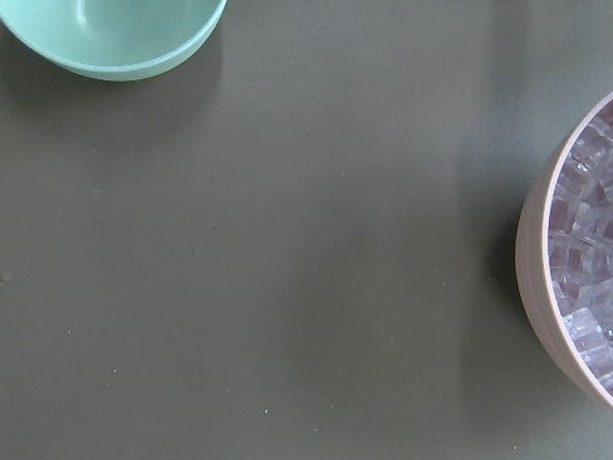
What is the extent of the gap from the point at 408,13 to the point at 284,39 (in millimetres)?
85

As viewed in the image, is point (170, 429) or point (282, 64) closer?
point (170, 429)

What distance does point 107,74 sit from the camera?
1.043 ft

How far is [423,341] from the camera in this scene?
14.10 inches

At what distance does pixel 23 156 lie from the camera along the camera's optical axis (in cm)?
34.8

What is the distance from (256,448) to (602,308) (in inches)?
8.23

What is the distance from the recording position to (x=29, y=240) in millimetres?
342

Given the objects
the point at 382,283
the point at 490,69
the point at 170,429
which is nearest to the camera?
the point at 170,429

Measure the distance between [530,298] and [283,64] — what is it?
0.677ft

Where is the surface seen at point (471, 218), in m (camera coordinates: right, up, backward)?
(0.105, 0.008, -0.373)

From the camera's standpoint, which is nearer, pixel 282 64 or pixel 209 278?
pixel 209 278

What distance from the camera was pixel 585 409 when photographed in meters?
0.363

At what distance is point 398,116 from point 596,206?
0.129m

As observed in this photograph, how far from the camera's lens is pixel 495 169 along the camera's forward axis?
37.9 cm

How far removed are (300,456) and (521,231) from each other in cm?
18.0

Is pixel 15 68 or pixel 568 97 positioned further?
pixel 568 97

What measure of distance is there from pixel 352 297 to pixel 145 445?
0.150 m

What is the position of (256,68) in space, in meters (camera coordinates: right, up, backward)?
(-0.032, 0.103, -0.373)

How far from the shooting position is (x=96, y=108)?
0.358 m

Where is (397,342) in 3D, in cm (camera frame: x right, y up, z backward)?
(5.6, -6.9, -35.6)

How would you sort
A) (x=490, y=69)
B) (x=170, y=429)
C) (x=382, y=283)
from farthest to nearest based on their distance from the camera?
(x=490, y=69) → (x=382, y=283) → (x=170, y=429)

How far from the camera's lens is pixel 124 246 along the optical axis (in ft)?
1.139

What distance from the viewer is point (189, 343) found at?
34.3 cm
